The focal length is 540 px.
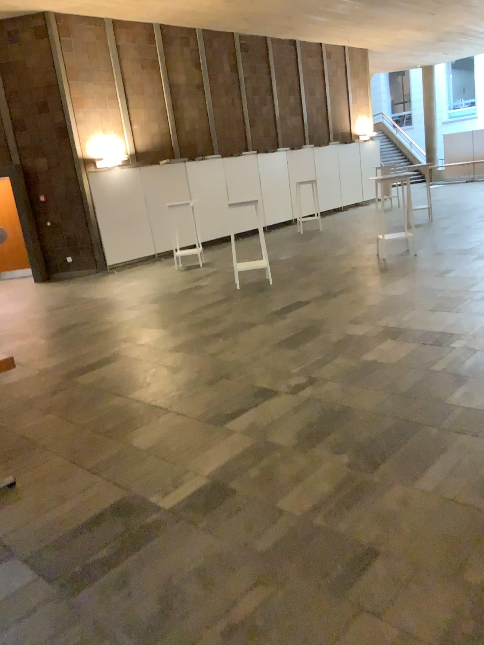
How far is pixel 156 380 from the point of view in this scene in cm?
429

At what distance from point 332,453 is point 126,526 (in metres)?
1.13

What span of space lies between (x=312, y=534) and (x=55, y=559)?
112 centimetres

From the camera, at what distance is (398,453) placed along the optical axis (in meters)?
2.82

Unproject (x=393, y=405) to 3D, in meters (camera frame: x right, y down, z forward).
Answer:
(0.95, 0.56, 3.36)

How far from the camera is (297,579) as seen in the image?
6.74 ft

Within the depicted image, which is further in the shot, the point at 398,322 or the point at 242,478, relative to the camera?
the point at 398,322

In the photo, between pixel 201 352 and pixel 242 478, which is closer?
pixel 242 478

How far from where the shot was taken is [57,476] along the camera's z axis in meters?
3.05

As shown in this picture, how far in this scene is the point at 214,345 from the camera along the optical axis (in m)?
4.90

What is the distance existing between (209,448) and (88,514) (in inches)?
30.3

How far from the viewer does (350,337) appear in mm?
4605

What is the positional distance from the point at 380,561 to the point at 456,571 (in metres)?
0.27

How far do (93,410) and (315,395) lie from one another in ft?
5.22

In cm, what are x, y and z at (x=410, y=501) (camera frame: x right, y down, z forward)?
(76, 84, 242)

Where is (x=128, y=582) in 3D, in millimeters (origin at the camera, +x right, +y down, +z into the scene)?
(-449, 1067, 2156)

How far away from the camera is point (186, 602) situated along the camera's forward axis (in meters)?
2.02

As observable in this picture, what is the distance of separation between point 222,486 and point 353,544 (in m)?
0.78

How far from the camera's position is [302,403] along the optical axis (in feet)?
11.7

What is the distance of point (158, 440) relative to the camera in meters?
3.30
